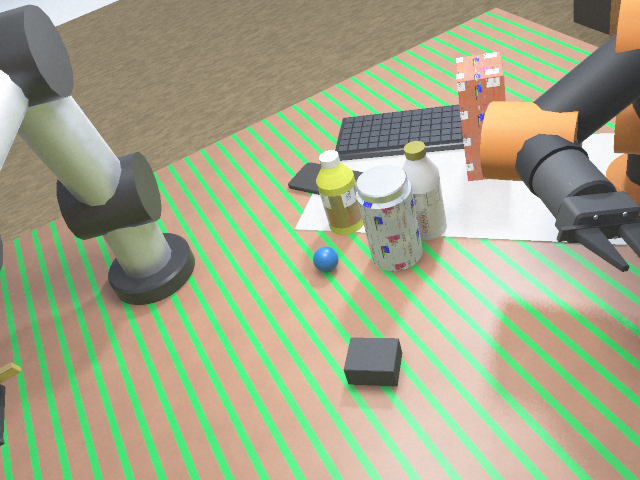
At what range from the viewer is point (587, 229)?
26.98 inches

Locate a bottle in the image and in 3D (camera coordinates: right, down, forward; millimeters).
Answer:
(338,194), at (29, -70, 1020)

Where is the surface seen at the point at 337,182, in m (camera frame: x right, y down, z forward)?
(0.027, -0.088, 1.011)

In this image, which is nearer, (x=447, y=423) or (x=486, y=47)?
(x=447, y=423)

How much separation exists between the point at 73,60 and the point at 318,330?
385.5cm

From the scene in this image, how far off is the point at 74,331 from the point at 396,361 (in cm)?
54.2

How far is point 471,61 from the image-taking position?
3.322 ft

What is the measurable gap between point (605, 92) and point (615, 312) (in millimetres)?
280

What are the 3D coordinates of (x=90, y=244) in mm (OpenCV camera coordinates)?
(-428, 8, 1230)

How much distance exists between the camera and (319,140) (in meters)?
1.31

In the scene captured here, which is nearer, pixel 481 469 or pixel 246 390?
pixel 481 469

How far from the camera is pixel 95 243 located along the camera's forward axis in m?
1.23

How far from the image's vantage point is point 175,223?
3.985 ft

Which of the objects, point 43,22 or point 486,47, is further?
point 486,47

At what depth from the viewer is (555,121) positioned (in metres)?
0.77

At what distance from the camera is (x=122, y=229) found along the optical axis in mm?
999

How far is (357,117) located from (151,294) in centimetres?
53.6

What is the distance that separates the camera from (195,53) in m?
3.84

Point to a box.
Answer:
(373, 361)
